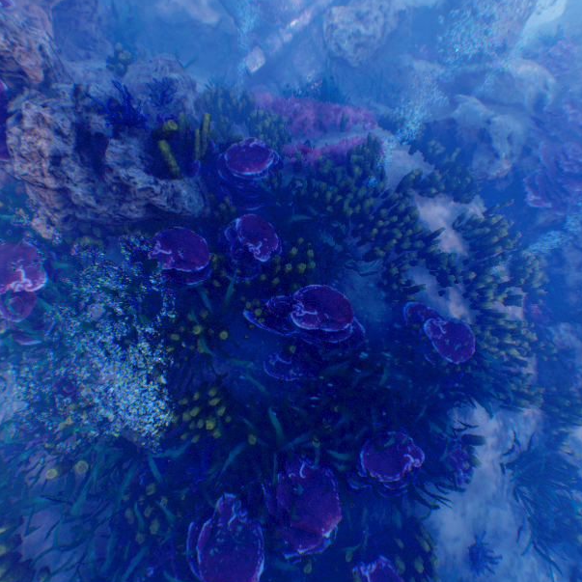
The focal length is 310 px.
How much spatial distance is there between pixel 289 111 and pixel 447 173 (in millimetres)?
4888

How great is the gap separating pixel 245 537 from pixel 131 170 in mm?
5433

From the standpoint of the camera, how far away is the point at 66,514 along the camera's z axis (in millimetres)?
4478

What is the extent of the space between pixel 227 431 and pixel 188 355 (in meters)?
1.43

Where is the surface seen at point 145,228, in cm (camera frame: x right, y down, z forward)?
(-252, -109, 533)

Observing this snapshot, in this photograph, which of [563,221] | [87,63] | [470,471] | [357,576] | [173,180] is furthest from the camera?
[563,221]

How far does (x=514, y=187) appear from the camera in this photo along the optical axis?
361 inches

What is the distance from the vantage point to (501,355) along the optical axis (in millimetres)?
7598

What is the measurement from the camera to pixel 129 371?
4.62 meters

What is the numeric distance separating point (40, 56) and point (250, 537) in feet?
26.0

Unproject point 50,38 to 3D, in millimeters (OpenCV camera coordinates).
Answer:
(-5181, -5455, 6540)

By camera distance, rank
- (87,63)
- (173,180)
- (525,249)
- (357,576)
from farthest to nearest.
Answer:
(525,249), (87,63), (357,576), (173,180)

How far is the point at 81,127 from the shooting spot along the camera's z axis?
168 inches

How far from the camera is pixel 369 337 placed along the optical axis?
618cm

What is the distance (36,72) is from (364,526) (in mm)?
9274

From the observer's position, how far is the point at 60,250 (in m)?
5.75

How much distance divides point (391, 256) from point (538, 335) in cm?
458

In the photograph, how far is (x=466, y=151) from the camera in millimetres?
8896

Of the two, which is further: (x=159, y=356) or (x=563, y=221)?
(x=563, y=221)

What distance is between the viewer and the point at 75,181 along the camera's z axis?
14.2ft

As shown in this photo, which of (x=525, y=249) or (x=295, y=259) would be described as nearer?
(x=295, y=259)

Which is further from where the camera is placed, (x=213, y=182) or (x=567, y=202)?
(x=567, y=202)

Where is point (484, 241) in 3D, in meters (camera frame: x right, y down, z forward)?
(4.66, -1.19, 7.43)
